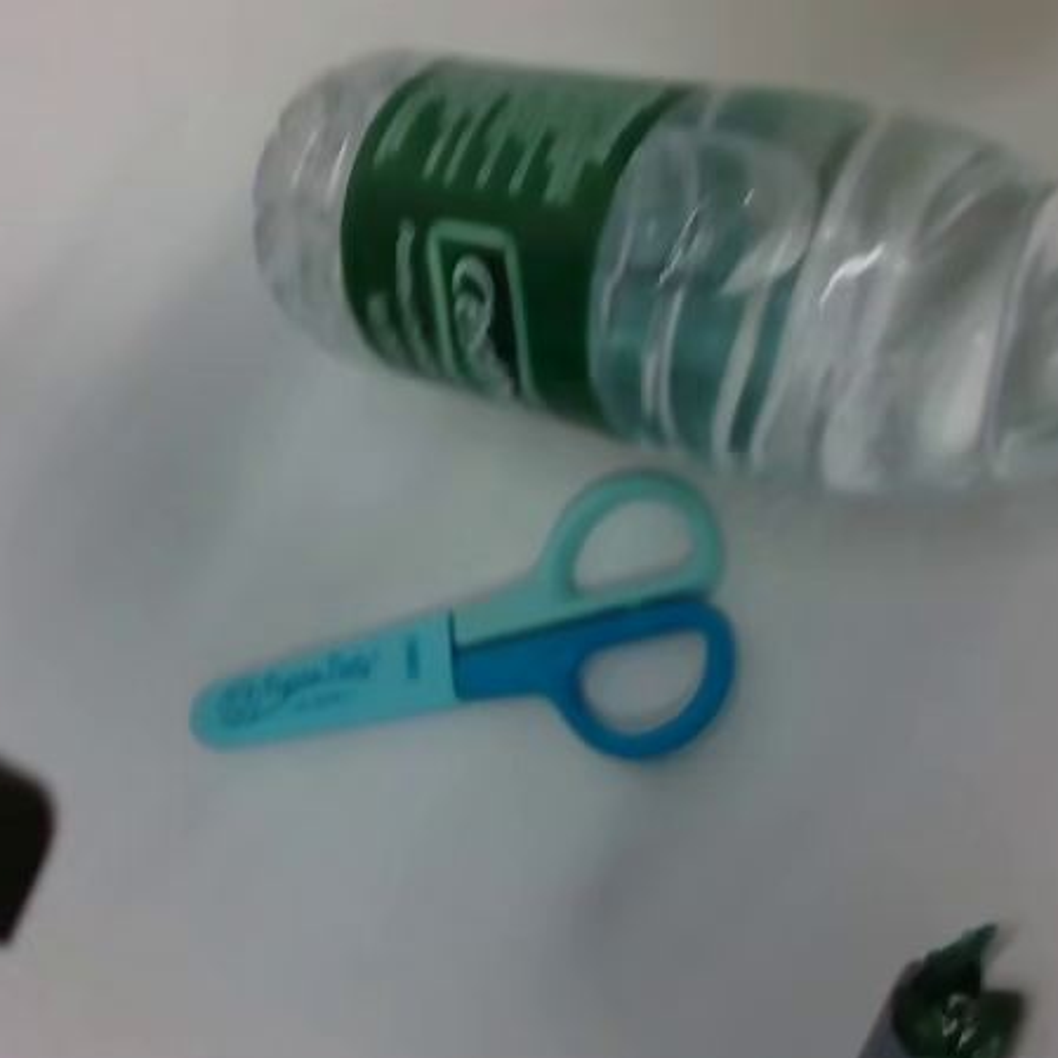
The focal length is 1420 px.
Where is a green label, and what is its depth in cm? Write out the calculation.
Pixel: (486, 236)
Edge pixels: (452, 379), (536, 70)
Size in pixels = √((536 − 452)² + (379 − 70)²) = 320 px
True size ≈ 5.2 cm
Depth = focal length × true size ÷ size in pixels = 1420 × 5.2 ÷ 320 = 23.1 cm
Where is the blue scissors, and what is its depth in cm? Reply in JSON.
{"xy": [491, 660], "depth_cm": 26.4}
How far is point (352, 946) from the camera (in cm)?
27.1
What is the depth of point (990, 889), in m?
0.21
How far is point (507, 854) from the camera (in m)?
0.26
